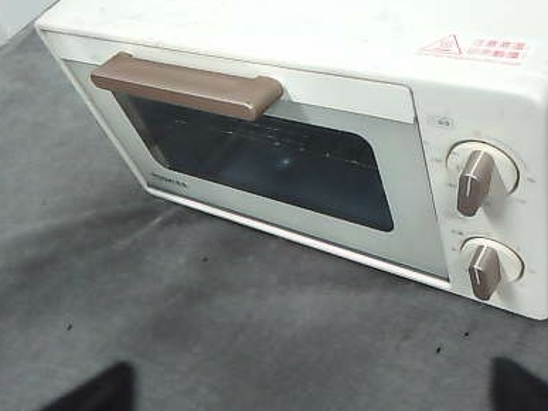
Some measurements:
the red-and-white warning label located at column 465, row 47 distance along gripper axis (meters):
0.21
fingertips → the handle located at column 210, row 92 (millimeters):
263
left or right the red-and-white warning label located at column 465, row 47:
right
